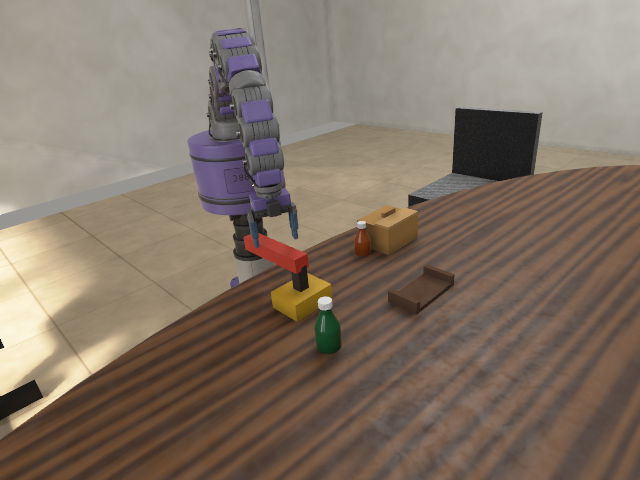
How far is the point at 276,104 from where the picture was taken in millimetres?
6307

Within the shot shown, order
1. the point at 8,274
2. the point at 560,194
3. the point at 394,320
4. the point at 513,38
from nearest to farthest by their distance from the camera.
1. the point at 394,320
2. the point at 560,194
3. the point at 8,274
4. the point at 513,38

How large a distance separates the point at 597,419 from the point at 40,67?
202.47 inches

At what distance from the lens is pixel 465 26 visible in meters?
5.123

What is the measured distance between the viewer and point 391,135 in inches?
236.05

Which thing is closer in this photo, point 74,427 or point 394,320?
point 74,427

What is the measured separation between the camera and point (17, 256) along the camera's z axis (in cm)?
339.1

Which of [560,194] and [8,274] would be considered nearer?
[560,194]

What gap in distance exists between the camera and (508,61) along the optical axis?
4921mm

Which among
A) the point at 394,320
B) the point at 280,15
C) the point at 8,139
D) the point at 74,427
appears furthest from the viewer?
the point at 280,15

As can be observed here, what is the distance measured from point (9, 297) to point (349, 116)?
5356 mm

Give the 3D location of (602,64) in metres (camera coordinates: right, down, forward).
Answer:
(2.808, -1.744, 4.301)

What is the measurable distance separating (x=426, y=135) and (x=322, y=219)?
295.2 cm

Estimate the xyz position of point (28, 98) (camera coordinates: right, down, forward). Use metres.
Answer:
(-2.852, -1.384, 4.233)

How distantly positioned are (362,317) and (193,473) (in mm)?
527

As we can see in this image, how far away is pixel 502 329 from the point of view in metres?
1.021

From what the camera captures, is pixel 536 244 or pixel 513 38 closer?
pixel 536 244

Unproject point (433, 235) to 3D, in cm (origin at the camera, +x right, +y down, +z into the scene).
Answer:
(39.1, -1.6, 149.1)

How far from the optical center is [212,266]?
2983 millimetres

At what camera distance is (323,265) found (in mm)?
1365

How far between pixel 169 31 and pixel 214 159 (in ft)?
14.156

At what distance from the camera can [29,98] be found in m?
4.239

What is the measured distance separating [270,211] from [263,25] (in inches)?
219.01
